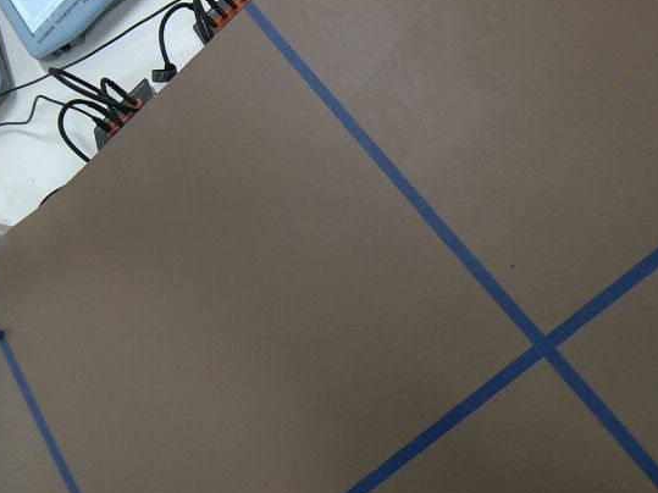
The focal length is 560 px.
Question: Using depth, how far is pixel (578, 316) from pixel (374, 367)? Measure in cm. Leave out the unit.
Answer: 15

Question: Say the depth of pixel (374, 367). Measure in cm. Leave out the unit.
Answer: 44

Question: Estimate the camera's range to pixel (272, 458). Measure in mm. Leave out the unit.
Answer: 451

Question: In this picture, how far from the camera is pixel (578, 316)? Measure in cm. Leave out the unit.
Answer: 40

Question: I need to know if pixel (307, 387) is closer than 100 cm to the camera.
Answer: Yep.

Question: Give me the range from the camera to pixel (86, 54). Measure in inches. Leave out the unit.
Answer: 29

